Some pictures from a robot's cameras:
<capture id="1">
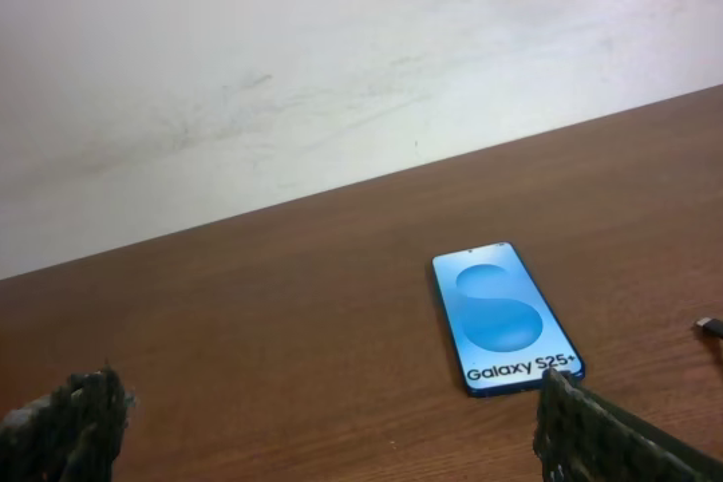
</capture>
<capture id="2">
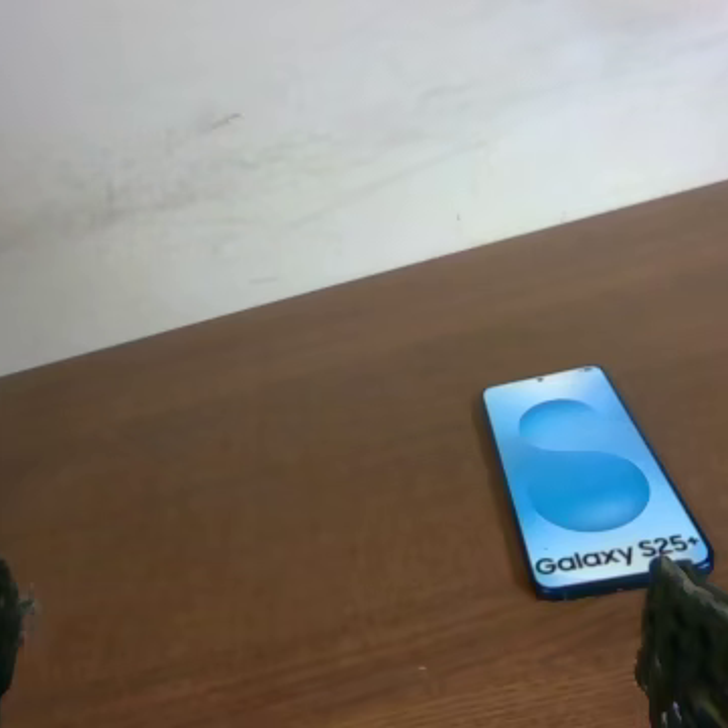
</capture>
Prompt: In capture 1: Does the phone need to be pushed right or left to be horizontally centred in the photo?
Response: left

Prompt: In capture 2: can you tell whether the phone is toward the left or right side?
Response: right

